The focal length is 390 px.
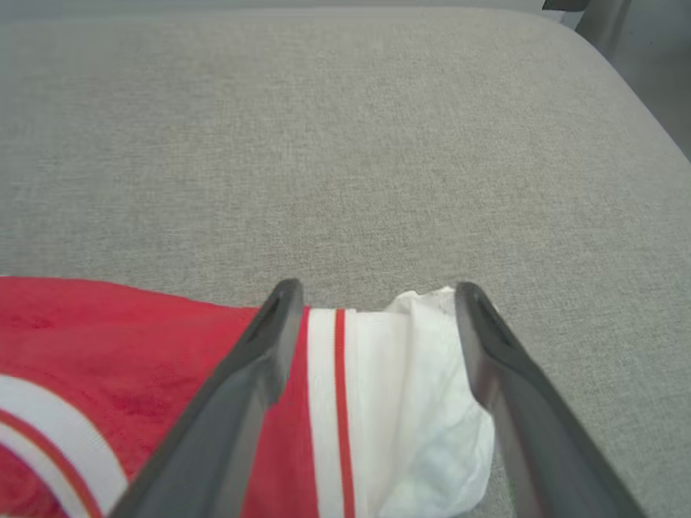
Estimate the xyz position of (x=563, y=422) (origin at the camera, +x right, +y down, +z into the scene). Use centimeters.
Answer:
(3.7, 2.8, 6.4)

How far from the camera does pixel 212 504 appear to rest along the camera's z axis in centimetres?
5.9

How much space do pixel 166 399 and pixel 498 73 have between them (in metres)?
0.291

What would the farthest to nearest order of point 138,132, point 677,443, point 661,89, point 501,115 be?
point 661,89 > point 501,115 > point 138,132 > point 677,443

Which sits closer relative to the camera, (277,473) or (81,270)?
(277,473)

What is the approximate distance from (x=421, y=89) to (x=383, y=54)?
1.73 inches

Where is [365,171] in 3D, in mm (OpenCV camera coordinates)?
(12, -49, 217)

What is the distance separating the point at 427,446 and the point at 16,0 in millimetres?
633

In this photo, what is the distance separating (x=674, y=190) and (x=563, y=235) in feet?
0.335

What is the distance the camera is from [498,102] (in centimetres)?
25.8

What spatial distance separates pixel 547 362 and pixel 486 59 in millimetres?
228

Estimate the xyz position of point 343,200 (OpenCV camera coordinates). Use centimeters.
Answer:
(-0.1, -3.1, 20.6)

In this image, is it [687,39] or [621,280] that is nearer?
[621,280]

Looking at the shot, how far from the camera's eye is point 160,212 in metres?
0.195

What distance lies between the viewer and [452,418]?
0.455 ft

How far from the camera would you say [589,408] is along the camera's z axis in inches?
6.39

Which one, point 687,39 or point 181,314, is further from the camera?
point 687,39

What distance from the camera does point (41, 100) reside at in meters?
0.232

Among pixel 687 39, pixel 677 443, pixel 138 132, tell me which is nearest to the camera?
pixel 677 443

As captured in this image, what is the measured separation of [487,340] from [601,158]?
22.4 centimetres

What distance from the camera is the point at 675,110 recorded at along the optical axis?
35.83 inches

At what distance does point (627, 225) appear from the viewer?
21.4cm

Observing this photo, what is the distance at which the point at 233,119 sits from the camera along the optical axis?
23.1 cm
